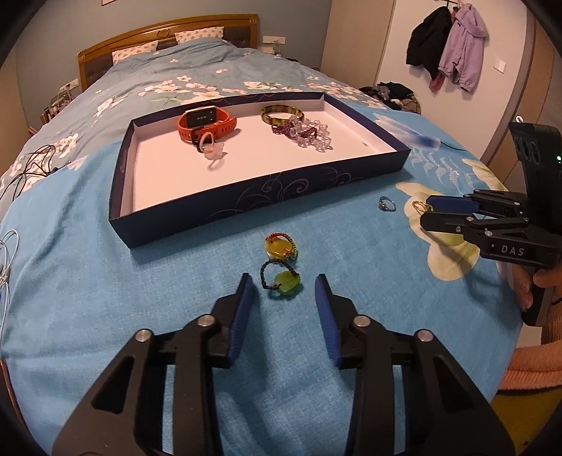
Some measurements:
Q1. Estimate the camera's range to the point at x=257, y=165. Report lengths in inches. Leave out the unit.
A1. 7.9

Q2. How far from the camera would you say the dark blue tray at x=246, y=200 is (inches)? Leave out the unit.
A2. 6.1

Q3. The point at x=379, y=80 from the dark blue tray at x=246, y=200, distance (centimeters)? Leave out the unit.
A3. 209.6

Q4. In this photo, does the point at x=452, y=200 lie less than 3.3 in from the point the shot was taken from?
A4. no

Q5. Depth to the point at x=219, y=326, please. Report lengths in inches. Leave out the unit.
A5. 3.0

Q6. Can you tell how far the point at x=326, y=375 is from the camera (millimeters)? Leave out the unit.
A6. 96

